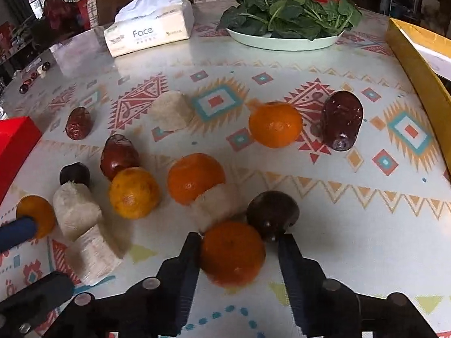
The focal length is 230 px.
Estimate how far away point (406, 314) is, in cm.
5.5
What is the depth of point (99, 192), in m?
0.167
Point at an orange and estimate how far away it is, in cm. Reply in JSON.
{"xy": [198, 172], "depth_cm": 13.2}
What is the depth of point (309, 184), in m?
0.151
